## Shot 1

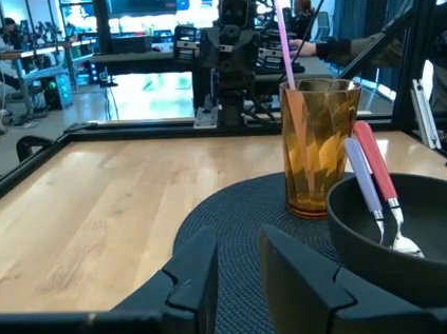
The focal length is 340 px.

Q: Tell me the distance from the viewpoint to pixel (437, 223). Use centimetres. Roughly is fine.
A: 35 centimeters.
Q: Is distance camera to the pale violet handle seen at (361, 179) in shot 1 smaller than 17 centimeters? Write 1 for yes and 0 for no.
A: 0
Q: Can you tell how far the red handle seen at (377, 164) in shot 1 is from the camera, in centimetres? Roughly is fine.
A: 36 centimeters.
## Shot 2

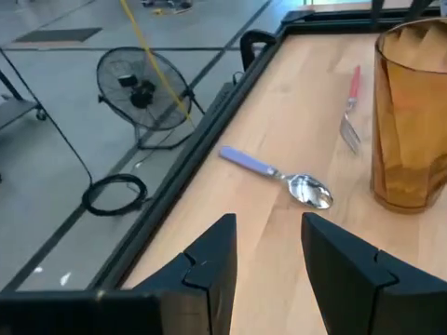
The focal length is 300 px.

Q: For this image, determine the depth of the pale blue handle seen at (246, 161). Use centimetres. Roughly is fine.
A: 38 centimeters.
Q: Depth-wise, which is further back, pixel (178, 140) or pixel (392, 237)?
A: Pixel (178, 140).
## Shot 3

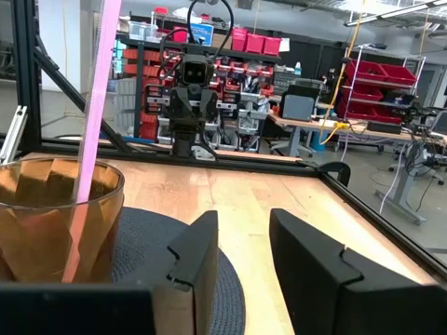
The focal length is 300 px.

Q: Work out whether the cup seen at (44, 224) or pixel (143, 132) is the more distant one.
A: Pixel (143, 132).
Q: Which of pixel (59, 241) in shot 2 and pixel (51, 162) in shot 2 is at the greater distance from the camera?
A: Pixel (51, 162) in shot 2.
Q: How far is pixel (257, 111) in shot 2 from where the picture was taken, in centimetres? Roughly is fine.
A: 47 centimeters.
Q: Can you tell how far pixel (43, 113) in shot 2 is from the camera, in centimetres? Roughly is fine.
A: 260 centimeters.
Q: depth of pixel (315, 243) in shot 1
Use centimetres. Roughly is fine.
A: 38 centimeters.
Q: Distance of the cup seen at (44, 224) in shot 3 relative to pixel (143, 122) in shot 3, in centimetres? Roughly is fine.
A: 274 centimeters.
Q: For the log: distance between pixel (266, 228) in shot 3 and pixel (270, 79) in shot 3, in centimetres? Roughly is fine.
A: 204 centimeters.
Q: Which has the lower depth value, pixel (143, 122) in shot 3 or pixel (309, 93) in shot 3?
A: Pixel (309, 93) in shot 3.
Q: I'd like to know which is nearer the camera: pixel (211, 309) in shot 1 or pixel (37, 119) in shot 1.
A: Pixel (211, 309) in shot 1.
